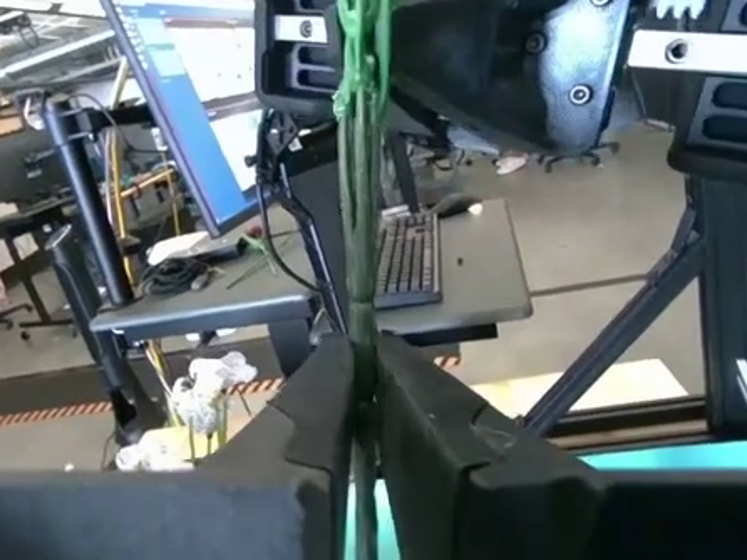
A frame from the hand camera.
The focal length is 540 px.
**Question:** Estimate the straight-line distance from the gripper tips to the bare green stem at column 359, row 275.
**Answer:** 0.020 meters.

